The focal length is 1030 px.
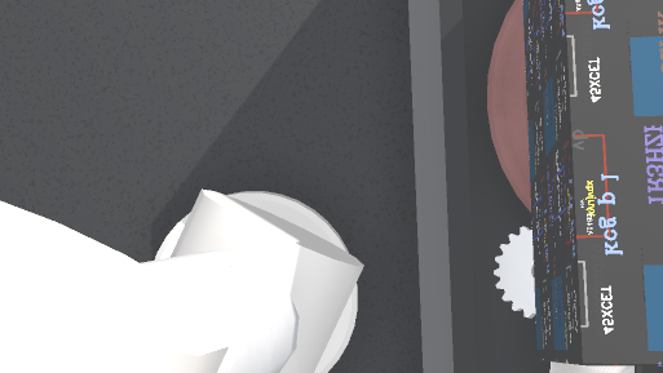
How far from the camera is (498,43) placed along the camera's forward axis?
2.284ft

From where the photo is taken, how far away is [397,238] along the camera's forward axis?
28.59 inches

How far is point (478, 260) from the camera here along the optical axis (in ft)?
2.372

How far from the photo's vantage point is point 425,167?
0.627m

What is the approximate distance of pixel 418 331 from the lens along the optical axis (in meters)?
0.728

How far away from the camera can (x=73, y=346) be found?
0.223 metres

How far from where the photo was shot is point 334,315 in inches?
23.89
